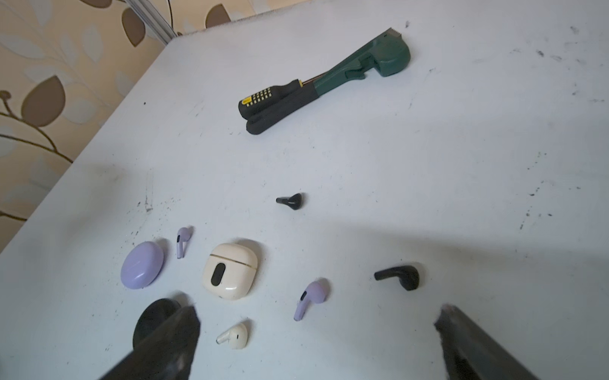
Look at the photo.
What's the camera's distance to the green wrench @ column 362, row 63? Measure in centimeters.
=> Approximately 30.4 centimeters.
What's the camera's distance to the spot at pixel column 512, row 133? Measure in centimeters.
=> Approximately 20.6 centimeters.
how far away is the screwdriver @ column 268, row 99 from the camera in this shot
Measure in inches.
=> Approximately 13.3 inches.
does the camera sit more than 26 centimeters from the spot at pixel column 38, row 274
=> Yes.
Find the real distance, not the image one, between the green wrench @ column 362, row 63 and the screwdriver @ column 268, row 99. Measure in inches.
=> Approximately 5.1 inches.
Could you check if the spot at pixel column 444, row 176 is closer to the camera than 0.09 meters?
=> No.
